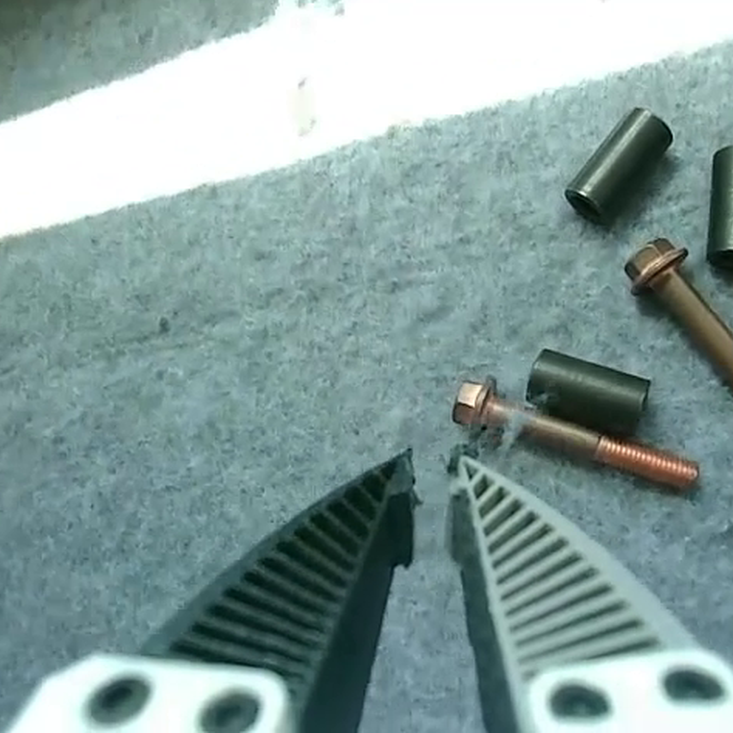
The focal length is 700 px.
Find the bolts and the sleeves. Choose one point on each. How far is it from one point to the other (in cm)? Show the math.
Bolts: pixel (579, 435), depth: about 21.1 cm
Sleeves: pixel (620, 166), depth: about 21.8 cm
Difference in the image plane: about 8.5 cm
Depth difference = 21.8 - 21.1 = 0.7 cm
Straight-line distance = sqrt(difference in the image plane^2 + depth difference^2) = sqrt(8.5^2 + 0.7^2) = 8.5 cm
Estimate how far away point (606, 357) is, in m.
0.22
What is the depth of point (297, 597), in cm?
9.4
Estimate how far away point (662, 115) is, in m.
0.23
